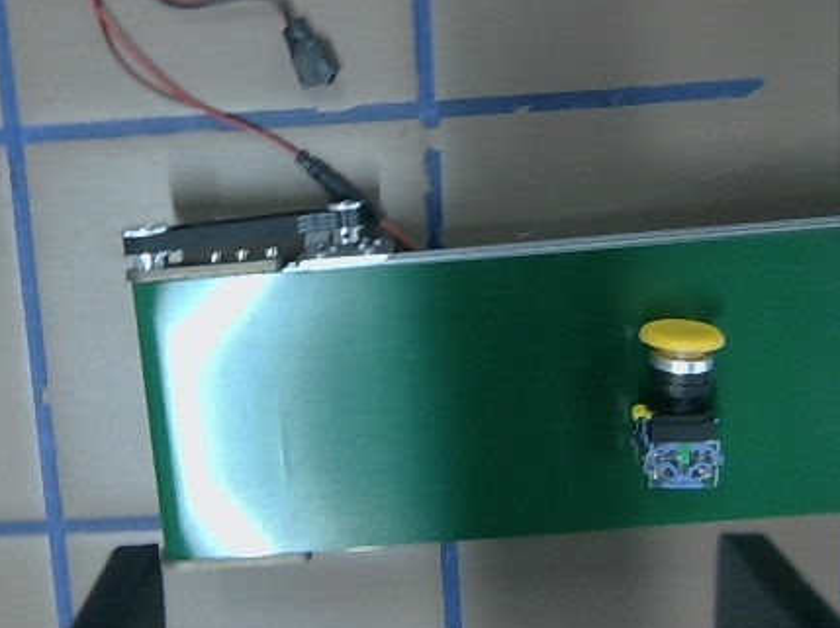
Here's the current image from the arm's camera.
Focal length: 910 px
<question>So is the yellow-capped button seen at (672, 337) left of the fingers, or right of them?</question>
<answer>right</answer>
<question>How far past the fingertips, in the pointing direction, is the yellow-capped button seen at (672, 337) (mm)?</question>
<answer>278</answer>
